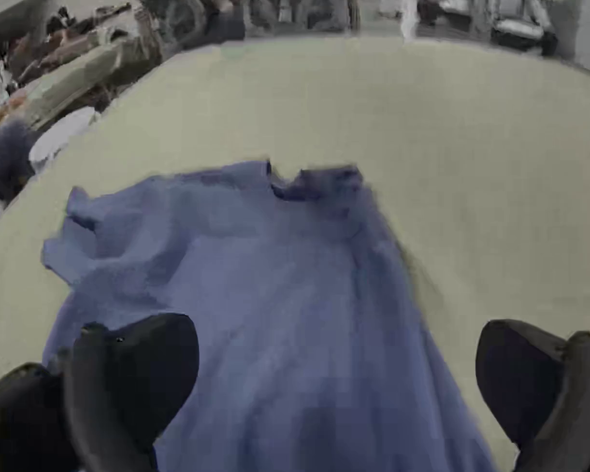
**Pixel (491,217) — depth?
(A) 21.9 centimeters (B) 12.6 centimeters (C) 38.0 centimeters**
A

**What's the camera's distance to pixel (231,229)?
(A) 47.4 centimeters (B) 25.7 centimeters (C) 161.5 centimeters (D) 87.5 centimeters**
B

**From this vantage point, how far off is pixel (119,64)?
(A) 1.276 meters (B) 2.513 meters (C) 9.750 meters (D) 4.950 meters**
A

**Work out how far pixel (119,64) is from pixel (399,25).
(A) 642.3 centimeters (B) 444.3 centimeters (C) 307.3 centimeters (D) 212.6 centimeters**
C

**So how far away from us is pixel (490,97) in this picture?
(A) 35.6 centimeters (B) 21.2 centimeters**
A

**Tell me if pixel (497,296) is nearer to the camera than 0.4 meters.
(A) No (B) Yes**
B

